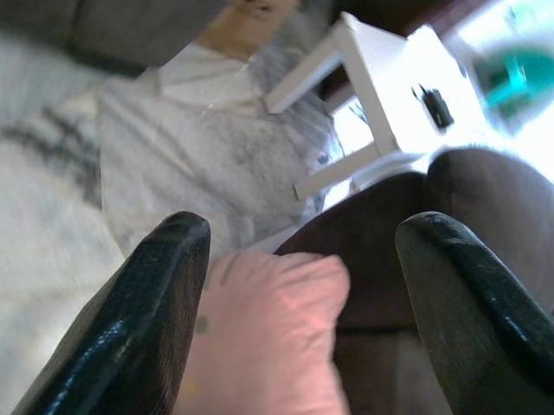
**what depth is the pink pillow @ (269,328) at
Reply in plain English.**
Seen from the camera, the pink pillow @ (269,328) lies at a depth of 51.3 cm.

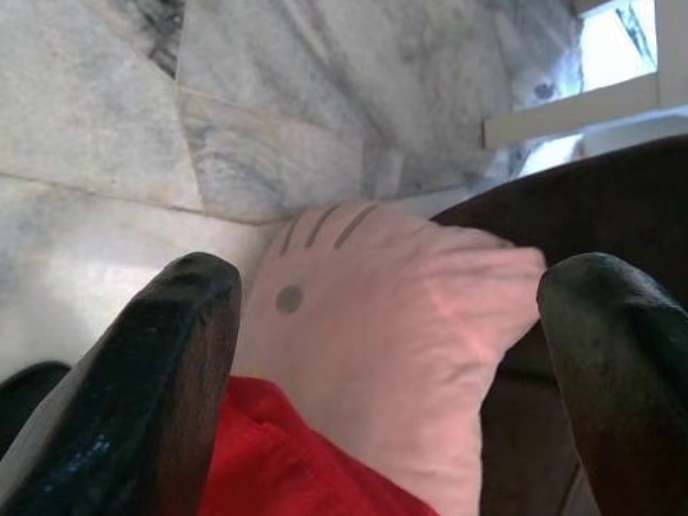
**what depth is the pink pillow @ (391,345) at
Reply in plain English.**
Seen from the camera, the pink pillow @ (391,345) lies at a depth of 49.8 cm.

